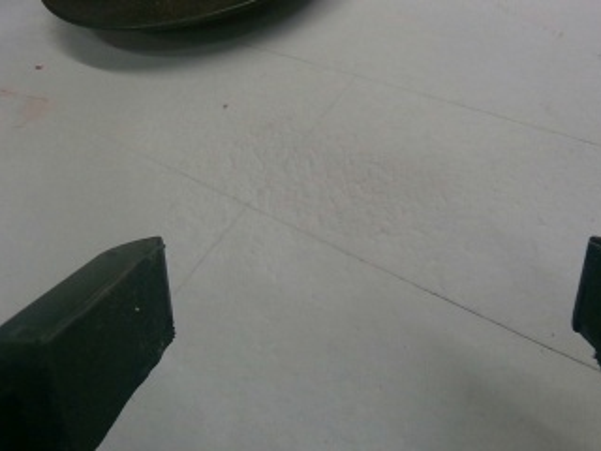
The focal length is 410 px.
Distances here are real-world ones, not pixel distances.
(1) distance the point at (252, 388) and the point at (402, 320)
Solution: approximately 5.4 cm
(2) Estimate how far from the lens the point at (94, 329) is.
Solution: approximately 6.2 cm
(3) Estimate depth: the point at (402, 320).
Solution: approximately 13.5 cm
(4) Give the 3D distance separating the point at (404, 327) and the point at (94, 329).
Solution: approximately 9.8 cm
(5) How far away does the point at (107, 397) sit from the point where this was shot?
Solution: approximately 6.5 cm
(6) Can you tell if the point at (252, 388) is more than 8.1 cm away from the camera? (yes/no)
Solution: yes
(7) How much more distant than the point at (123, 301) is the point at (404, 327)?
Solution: approximately 6.4 cm
